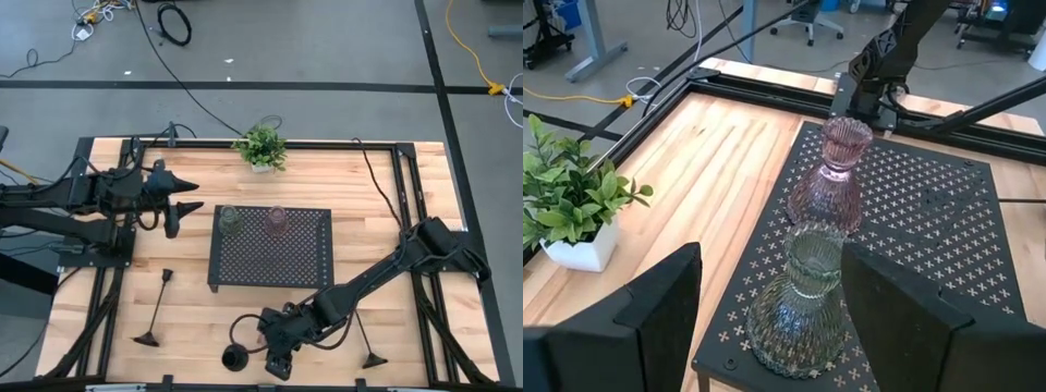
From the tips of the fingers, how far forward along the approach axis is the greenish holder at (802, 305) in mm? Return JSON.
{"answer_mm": 84}
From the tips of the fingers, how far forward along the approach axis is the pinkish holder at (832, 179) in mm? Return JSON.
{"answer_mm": 193}
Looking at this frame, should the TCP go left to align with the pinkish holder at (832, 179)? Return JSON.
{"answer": false}
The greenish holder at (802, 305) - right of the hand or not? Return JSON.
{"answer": true}
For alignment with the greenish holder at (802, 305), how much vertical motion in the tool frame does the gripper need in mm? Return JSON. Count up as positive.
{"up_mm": -79}
